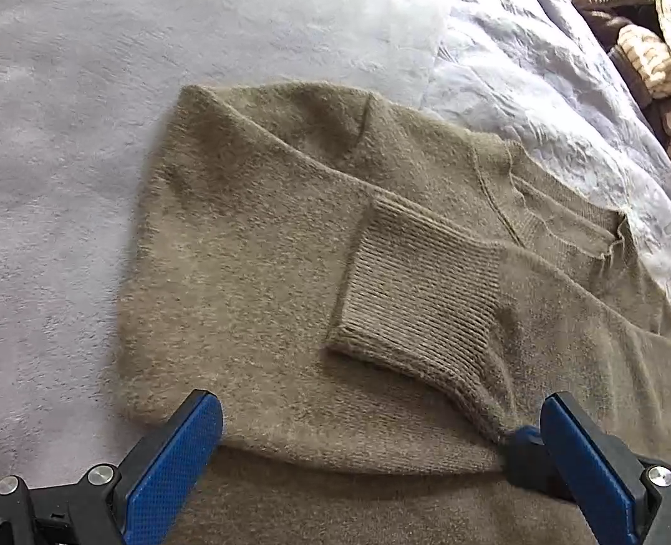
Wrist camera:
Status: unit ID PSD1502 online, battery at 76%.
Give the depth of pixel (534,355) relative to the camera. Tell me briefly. The estimated depth of pixel (534,355) from the camera is 193 mm.
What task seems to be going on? The gripper seems to be folding a garment laid out on a bed or similar soft surface.
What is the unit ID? PSD1502
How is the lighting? Bright, soft daylight
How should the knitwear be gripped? Pinch a fold of the fabric gently and lift slowly so the knit doesn't stretch or snag.
